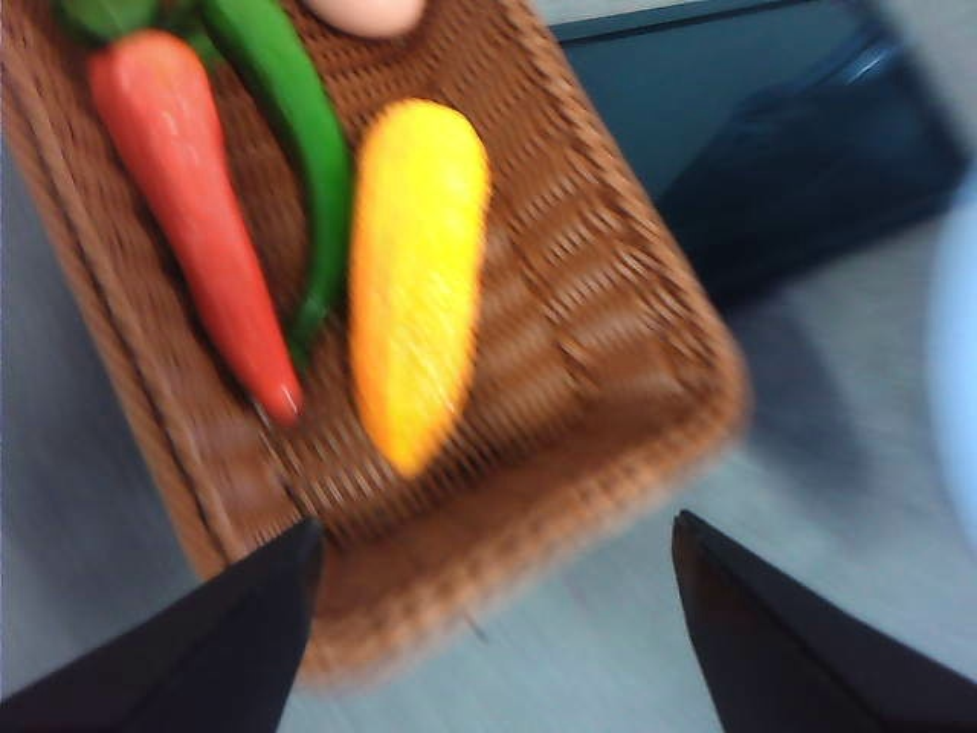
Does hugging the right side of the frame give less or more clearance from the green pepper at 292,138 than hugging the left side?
more
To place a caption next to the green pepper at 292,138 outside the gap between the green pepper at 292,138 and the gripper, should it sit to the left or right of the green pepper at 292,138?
left
